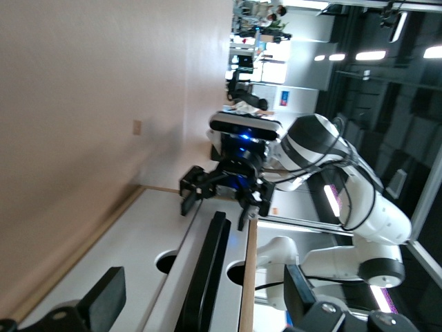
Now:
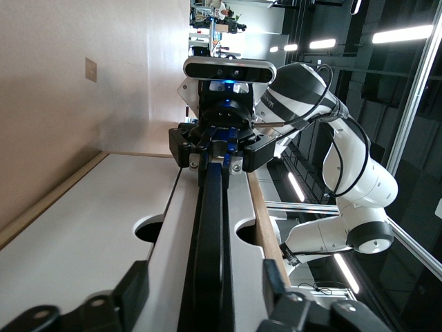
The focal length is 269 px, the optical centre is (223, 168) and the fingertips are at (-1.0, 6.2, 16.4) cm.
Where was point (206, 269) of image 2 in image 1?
[192, 302]
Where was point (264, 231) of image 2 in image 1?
[247, 274]
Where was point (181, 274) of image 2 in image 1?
[180, 304]
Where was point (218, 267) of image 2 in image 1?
[200, 303]
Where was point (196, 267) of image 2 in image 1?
[186, 301]
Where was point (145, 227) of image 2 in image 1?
[164, 258]
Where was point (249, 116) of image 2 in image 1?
[259, 163]
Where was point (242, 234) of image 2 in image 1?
[233, 273]
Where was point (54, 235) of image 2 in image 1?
[103, 260]
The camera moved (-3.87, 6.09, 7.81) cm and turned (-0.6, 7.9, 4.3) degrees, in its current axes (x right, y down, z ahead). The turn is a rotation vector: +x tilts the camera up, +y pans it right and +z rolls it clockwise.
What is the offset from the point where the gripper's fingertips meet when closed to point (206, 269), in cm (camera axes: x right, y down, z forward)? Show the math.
Same point in image 1: (192, 302)
Lens distortion: small
Without the rotation = (192, 302) rotated by (0.6, -7.9, -4.3) degrees = (164, 305)
Disparity in x = 164 - 206 = -42 px
Pixels from centre = 164 - 223 = -59 px
Depth = (focal length × move right - pixels from centre × move ahead) / disparity = (269 × (-3.87) - (-59) × 7.81) / (-42) = (-1041.03 - (-460.79)) / (-42) = -580.24 / (-42) = 13.8 cm
Right of the camera = (x - centre x) × depth / focal length = (206 - 223) × 13.8 / 269 = -0.9 cm
Down from the camera = (y - centre y) × depth / focal length = (269 - 168) × 13.8 / 269 = 5.2 cm
Offset = (right, down, depth) - fingertips = (-0.9, 5.2, 13.8) - (-1.0, 6.2, 16.4) = (0.1, -1.0, -2.6) cm
Between the fingers? maybe
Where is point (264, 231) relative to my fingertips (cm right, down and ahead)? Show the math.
Same point in image 1: (247, 274)
Lens distortion: small
Without the rotation = (247, 274) rotated by (0.6, -7.9, -4.3) degrees = (218, 270)
Disparity in x = 218 - 264 = -46 px
Pixels from centre = 218 - 223 = -5 px
Depth = (focal length × move right - pixels from centre × move ahead) / disparity = (269 × (-3.87) - (-5) × 7.81) / (-46) = (-1041.03 - (-39.05)) / (-46) = -1001.98 / (-46) = 21.8 cm
Right of the camera = (x - centre x) × depth / focal length = (264 - 223) × 21.8 / 269 = 3.3 cm
Down from the camera = (y - centre y) × depth / focal length = (231 - 168) × 21.8 / 269 = 5.1 cm
Offset = (right, down, depth) - fingertips = (3.3, 5.1, 21.8) - (-1.0, 6.2, 16.4) = (4.3, -1.1, 5.4) cm
Between the fingers? no
